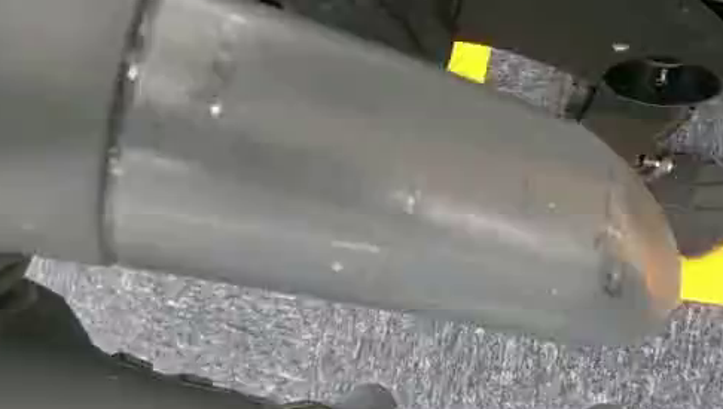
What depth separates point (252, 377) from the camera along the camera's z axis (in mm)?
816

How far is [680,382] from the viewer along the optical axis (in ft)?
1.753

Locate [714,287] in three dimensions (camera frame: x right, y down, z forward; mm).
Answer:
(319, 74, 537)

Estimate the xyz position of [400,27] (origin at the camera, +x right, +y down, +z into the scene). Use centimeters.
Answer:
(1.1, -4.5, 17.0)

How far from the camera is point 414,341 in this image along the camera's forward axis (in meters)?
0.701

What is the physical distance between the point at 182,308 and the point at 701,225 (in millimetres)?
668

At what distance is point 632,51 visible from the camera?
243 millimetres

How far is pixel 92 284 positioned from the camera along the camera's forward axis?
3.349ft

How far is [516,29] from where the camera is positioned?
244mm

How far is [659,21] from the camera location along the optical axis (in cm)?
21.7

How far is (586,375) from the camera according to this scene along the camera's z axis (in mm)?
585

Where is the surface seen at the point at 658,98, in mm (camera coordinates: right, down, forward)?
(135, -49, 282)

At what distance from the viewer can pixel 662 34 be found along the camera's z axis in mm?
225
